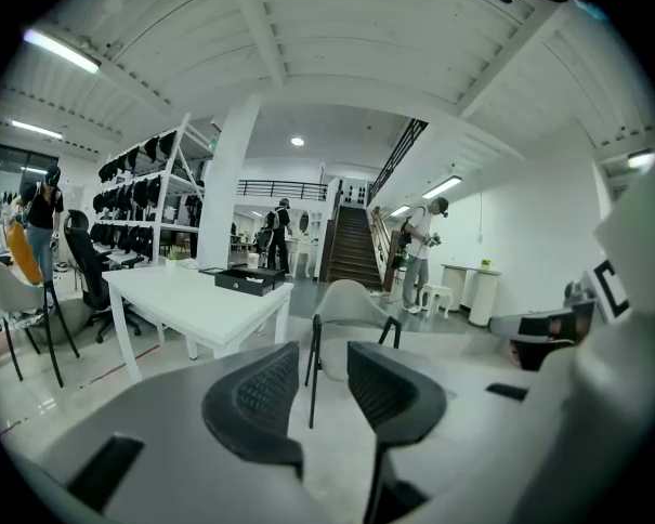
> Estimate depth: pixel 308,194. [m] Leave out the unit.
6.72
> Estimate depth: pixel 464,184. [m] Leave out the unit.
2.65
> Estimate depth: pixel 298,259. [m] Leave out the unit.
3.74
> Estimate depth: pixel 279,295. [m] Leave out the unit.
0.72
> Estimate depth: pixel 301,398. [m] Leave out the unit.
0.91
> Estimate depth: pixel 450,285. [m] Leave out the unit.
2.37
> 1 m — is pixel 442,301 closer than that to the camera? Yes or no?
no
